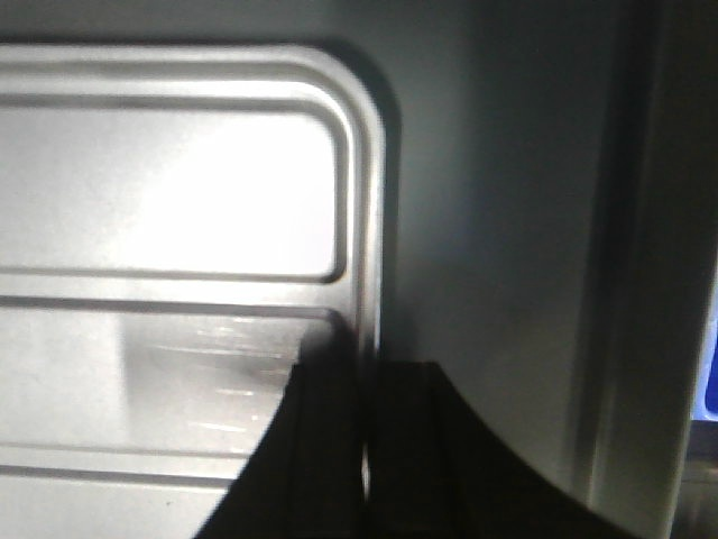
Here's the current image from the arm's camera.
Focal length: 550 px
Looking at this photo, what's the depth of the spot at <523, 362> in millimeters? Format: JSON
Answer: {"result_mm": 133}
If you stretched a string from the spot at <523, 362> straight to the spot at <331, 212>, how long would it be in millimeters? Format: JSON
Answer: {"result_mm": 59}
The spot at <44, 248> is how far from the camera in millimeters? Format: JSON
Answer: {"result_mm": 126}
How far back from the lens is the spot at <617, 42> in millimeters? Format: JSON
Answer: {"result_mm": 112}
